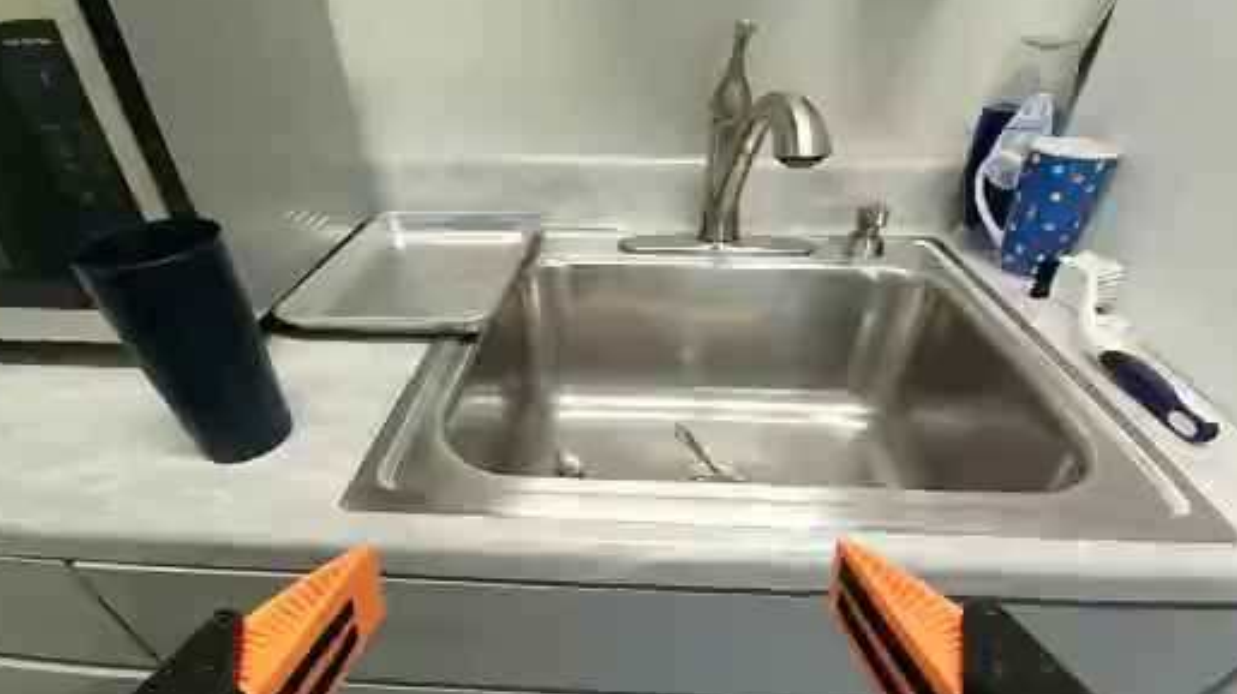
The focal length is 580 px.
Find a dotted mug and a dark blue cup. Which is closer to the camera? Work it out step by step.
Dotted mug: at (1053, 198), depth ~ 64.6 cm
Dark blue cup: at (193, 337), depth ~ 39.2 cm
Depths: 39.2 < 64.6
Answer: dark blue cup
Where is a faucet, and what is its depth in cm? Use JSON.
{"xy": [731, 152], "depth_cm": 67.0}
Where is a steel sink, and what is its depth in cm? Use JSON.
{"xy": [772, 378], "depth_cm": 82.6}
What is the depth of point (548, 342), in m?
0.801
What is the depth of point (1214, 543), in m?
0.389
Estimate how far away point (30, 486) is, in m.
0.452
